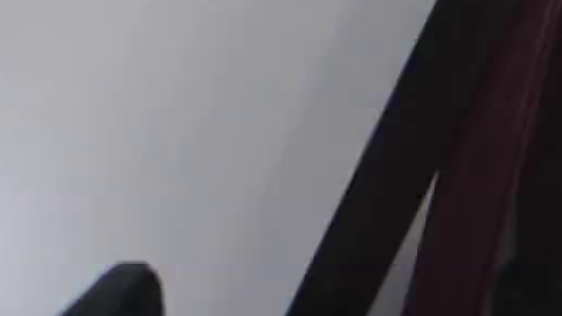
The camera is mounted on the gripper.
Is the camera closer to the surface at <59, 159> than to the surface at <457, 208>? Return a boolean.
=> False
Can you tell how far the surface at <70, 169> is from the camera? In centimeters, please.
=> 17.3
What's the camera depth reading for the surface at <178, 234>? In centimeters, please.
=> 16.7
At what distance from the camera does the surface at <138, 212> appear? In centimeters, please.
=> 16.9
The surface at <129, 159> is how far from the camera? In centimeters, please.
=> 17.2
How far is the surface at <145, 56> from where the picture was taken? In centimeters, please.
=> 17.7
